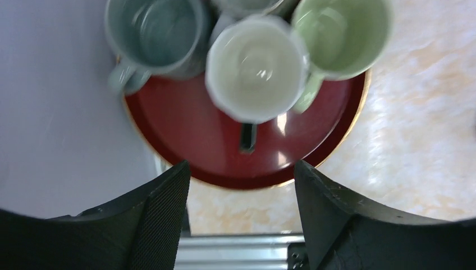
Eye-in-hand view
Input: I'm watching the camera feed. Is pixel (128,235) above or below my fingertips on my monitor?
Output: below
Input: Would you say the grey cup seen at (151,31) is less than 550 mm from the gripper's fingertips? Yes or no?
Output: yes
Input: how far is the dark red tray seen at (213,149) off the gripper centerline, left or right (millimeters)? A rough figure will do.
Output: left by 40
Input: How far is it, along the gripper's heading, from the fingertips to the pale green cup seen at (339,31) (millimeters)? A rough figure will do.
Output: 195
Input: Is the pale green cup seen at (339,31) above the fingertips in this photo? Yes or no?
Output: yes
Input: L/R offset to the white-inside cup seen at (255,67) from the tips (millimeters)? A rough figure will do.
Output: right by 12
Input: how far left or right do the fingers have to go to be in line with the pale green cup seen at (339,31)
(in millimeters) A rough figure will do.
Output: right by 115
